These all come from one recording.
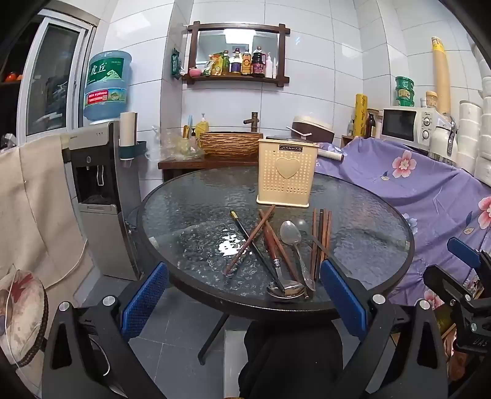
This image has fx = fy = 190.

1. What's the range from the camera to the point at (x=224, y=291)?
~21.2cm.
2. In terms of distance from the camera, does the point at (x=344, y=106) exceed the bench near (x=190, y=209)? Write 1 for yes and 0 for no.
1
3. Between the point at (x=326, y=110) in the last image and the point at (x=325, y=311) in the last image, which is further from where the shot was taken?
The point at (x=326, y=110) in the last image.
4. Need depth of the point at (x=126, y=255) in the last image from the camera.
~90.4cm.
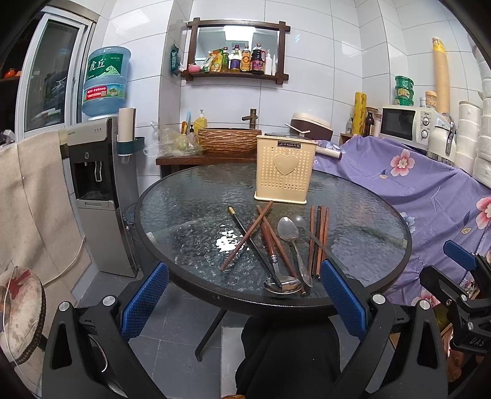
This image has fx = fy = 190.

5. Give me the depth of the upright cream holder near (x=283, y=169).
~42.7cm.
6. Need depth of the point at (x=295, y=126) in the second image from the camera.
~114.9cm.
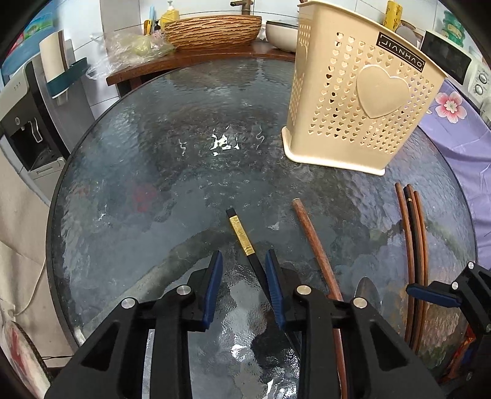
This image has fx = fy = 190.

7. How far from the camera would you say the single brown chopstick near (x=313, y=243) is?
~13.8cm.
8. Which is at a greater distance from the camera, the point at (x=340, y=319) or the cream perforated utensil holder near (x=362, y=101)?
The cream perforated utensil holder near (x=362, y=101).
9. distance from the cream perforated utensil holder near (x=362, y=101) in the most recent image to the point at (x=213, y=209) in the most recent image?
~15.7cm.
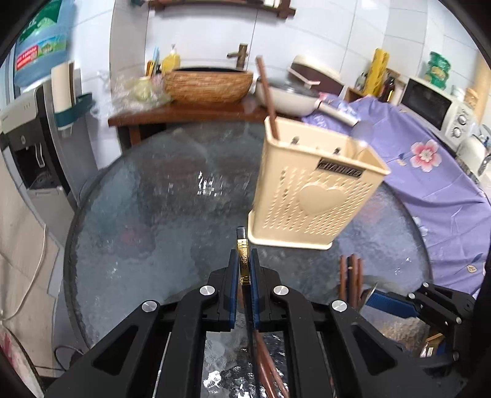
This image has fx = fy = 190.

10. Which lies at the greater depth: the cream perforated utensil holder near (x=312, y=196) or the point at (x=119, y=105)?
The point at (x=119, y=105).
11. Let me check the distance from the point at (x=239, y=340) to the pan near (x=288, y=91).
~73.8cm.
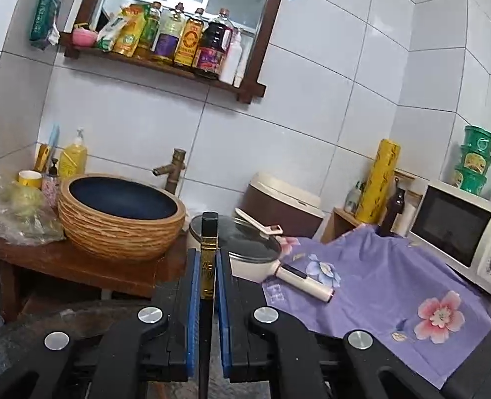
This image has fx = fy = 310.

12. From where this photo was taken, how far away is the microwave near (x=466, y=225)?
~80.4cm.
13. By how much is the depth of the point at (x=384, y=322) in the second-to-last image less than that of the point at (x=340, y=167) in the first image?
71.6cm.
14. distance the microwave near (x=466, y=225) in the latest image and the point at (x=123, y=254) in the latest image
~105.1cm.
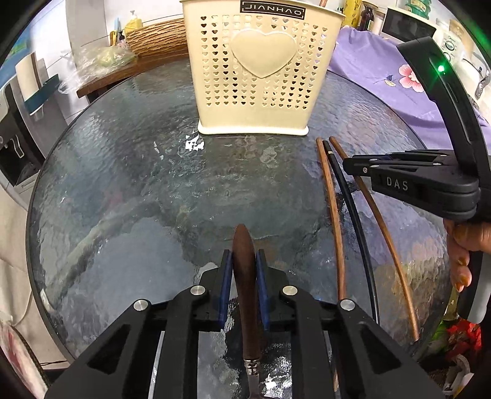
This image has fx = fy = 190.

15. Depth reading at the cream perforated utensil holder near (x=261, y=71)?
~14.0cm.
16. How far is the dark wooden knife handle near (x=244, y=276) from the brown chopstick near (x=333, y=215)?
~9.3cm.
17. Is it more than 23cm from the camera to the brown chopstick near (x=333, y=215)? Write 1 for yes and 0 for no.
0
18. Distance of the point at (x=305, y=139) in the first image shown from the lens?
~103.5cm.
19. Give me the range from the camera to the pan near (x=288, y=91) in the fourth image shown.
~59.8cm.
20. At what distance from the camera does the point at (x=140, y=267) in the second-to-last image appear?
~77.4cm.
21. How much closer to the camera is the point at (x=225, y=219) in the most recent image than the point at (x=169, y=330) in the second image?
57.8cm.
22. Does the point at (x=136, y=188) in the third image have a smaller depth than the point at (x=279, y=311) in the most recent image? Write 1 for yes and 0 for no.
0
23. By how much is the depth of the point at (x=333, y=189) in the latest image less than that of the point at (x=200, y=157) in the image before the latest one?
96.7cm.
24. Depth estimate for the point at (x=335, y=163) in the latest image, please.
~18.2cm.
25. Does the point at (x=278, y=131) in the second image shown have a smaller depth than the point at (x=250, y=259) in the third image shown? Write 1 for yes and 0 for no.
0
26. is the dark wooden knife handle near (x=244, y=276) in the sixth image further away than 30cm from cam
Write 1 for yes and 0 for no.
0
